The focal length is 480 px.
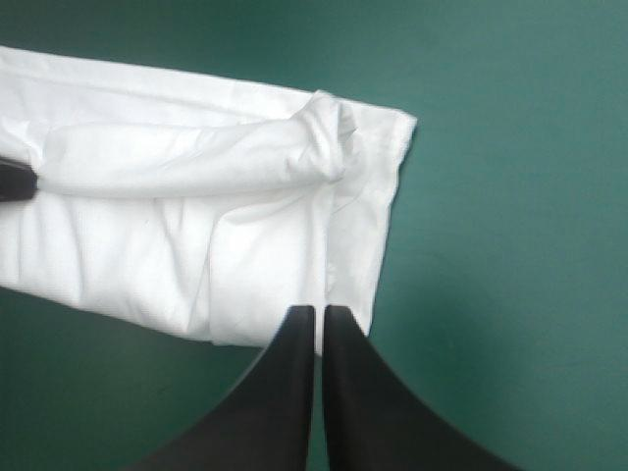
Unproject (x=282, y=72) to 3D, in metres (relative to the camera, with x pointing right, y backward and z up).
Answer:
(-0.021, -0.328, 0.095)

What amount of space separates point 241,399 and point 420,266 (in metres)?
0.21

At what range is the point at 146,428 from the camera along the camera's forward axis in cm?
30.4

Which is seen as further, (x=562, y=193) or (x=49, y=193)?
(x=49, y=193)

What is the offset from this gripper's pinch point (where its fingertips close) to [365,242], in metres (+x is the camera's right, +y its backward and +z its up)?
(0.030, -0.165, 0.014)

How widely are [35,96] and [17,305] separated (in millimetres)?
156

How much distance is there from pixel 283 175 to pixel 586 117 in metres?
0.17

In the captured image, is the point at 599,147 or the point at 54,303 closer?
the point at 599,147

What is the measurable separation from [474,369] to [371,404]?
8.19 inches

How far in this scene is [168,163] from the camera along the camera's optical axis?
318 mm

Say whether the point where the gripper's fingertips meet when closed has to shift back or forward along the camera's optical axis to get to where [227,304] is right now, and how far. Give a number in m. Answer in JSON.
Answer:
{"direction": "forward", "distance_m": 0.161}

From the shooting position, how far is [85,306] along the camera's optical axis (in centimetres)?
32.8

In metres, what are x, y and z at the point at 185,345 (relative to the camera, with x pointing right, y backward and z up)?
(-0.080, -0.307, -0.084)

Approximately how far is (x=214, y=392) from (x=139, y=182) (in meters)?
0.14

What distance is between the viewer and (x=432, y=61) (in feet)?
1.00

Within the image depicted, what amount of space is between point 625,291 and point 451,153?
11.5 centimetres

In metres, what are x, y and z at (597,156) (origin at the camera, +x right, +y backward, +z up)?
(0.156, -0.268, 0.031)

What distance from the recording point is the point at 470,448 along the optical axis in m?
0.07

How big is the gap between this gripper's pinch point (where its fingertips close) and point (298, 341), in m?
0.03

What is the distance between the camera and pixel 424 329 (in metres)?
0.27

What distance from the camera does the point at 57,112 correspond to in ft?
1.19

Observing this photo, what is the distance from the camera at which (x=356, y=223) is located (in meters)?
0.29

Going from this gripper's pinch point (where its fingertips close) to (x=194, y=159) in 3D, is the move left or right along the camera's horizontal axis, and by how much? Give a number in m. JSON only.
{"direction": "left", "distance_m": 0.077}

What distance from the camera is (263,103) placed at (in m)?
0.32
